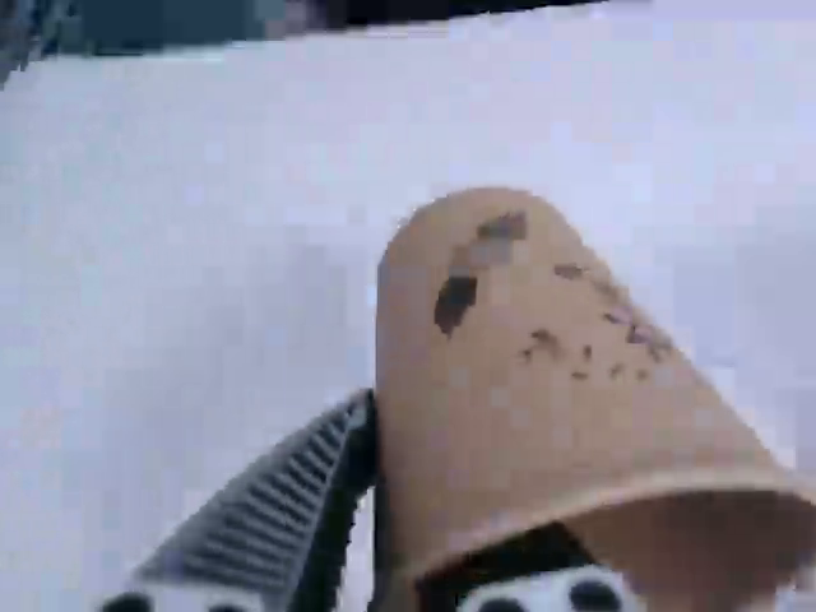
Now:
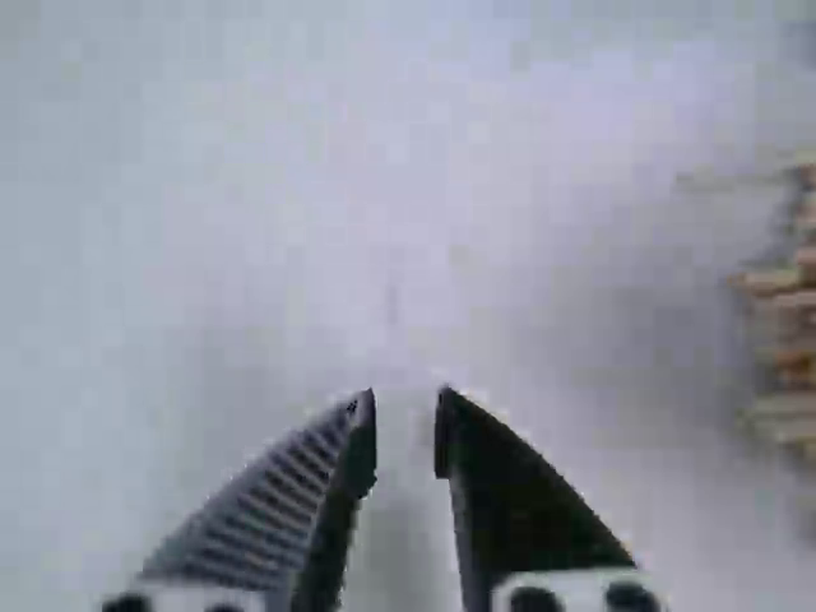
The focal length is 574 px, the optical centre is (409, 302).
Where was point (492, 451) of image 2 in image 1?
on the gripper
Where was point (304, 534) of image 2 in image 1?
on the gripper
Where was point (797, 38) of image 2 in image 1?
out of view
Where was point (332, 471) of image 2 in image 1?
on the gripper
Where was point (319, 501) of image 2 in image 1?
on the gripper
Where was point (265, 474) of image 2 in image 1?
on the gripper
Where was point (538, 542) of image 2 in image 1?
on the gripper
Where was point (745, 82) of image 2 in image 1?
out of view
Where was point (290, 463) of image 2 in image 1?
on the gripper
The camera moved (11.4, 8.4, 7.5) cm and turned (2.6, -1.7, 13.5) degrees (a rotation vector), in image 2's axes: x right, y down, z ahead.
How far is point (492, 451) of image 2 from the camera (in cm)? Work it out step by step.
Same point in image 1: it moves with the camera, so can't triangulate
Depth by eye ≈ 11.0 cm
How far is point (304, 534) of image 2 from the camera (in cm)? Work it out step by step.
Same point in image 1: it moves with the camera, so can't triangulate
Depth by eye ≈ 9.0 cm
